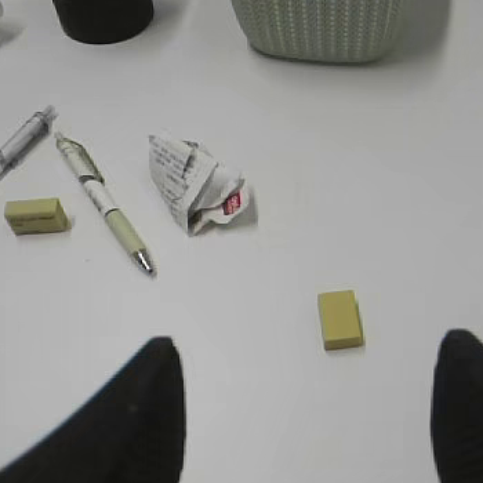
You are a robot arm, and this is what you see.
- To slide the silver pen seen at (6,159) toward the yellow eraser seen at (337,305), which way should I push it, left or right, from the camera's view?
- right
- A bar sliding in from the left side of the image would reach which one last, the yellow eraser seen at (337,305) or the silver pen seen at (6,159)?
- the yellow eraser
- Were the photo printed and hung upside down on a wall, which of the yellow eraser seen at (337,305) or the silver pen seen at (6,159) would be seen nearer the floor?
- the silver pen
